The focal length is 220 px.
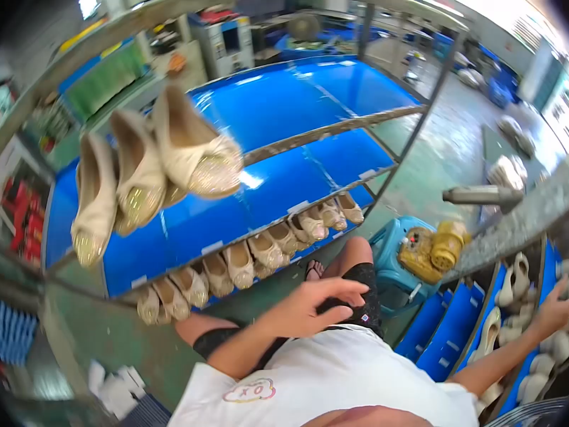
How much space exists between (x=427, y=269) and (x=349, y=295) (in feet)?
1.793

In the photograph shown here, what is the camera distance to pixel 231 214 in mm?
659

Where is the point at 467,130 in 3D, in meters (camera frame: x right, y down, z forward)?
(2.182, -1.010, 1.770)

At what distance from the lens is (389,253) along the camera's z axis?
772 millimetres

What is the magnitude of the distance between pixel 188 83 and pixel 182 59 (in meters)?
0.254

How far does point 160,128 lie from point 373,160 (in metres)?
0.719

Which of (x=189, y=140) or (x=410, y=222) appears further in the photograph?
(x=410, y=222)

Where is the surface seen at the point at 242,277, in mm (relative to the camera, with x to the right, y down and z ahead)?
(-127, 193, 636)

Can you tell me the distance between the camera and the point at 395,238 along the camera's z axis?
2.587ft

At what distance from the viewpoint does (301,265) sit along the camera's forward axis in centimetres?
120.4

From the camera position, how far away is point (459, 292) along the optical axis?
71.9 cm

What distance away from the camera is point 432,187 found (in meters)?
1.400

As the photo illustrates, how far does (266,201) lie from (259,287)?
0.789 metres

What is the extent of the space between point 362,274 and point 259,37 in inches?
89.78

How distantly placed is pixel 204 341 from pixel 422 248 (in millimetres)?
824

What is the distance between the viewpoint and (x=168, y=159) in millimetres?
240

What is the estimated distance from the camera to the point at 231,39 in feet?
5.967

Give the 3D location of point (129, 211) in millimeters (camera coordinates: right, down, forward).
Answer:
(-200, -4, 230)

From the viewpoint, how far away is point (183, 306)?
58.7 cm
